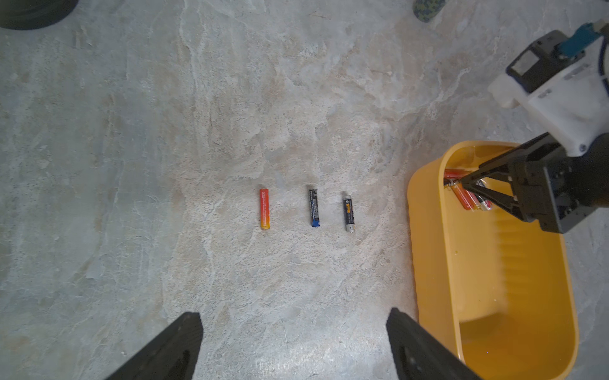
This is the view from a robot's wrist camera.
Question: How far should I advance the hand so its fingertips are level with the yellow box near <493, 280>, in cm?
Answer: 15.0

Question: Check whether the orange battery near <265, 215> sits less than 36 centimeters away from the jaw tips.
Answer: Yep.

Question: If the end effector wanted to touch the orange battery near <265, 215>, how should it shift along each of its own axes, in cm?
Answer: 3.5 left, then 3.4 down, then 13.5 forward

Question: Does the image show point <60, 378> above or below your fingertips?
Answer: Below.

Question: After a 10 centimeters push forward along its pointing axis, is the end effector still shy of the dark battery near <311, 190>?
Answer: Yep.

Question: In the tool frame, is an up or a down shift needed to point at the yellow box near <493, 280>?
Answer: down

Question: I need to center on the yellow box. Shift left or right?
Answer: right

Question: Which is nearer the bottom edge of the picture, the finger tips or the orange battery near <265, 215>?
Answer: The finger tips.

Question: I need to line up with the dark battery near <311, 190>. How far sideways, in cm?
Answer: 1.7 right

